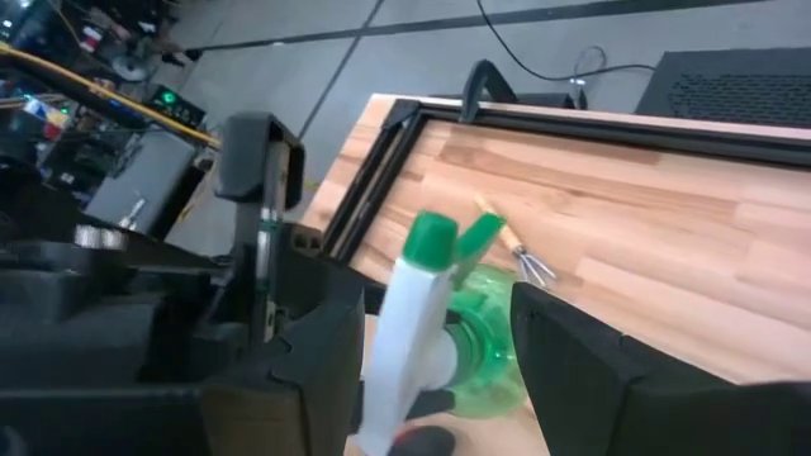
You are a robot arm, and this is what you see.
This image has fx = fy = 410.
From the wrist camera view, is the wooden-handled rake at column 515, row 247 on the gripper's left side? no
